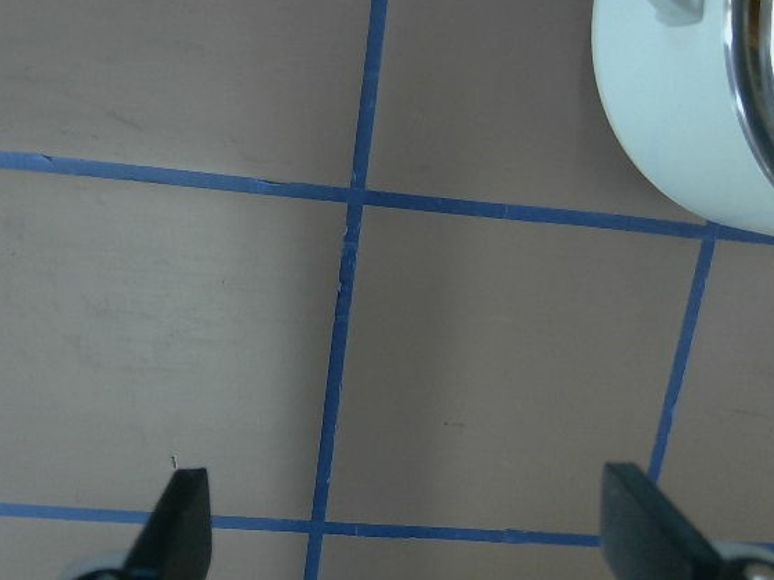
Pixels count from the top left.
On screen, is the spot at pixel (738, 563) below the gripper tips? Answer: yes
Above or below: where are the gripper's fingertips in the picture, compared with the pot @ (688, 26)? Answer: below
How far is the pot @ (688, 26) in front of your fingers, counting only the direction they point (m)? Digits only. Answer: 0.127
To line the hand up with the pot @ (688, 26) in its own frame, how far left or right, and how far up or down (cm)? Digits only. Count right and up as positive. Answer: (13.3, 14.0)
